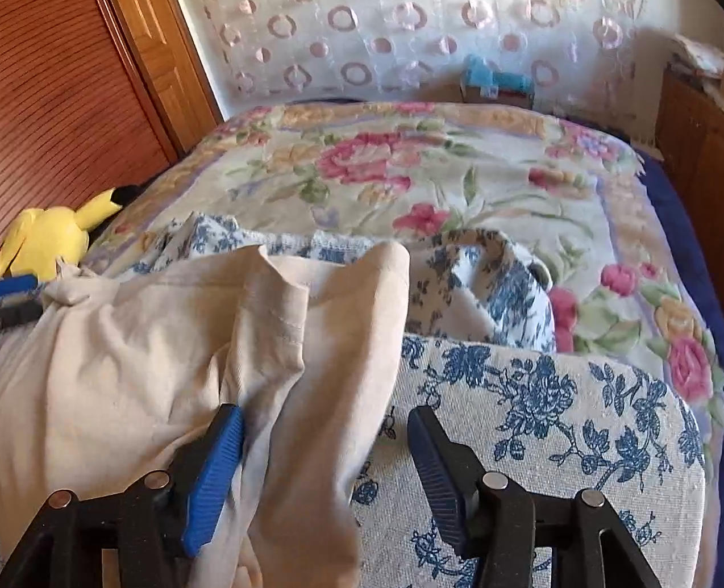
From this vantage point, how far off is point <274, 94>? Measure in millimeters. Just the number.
1705
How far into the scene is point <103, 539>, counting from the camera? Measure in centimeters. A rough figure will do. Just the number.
5
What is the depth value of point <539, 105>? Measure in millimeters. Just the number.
1307
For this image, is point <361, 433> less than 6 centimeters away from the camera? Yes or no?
No.
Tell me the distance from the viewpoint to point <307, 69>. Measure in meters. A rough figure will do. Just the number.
1.55
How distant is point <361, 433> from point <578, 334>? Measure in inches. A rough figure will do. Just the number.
17
